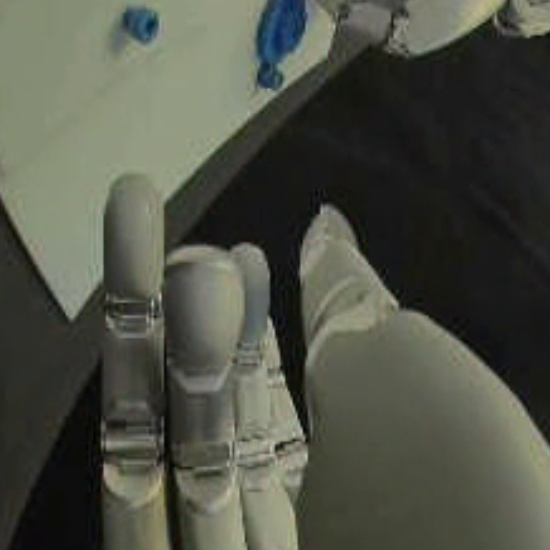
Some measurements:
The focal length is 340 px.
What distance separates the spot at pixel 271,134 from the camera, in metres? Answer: Roughly 0.420 m from the viewpoint.
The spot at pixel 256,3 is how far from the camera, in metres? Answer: I'd say 0.240 m.
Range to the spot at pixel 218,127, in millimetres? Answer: 293 mm, roughly.
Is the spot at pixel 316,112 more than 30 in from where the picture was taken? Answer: no
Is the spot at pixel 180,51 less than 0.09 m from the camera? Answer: no
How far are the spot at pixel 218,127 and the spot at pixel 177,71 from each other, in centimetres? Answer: Approximately 8.1 cm.
